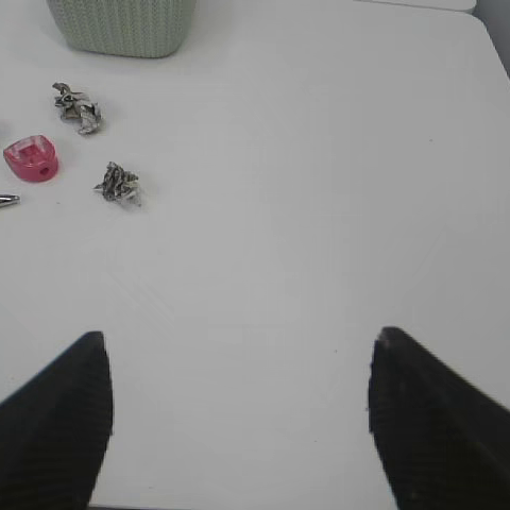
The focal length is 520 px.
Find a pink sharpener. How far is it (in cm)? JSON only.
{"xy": [31, 158], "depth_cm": 43.3}
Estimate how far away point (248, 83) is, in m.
0.547
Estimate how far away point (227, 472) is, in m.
0.317
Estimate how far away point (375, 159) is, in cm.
49.4
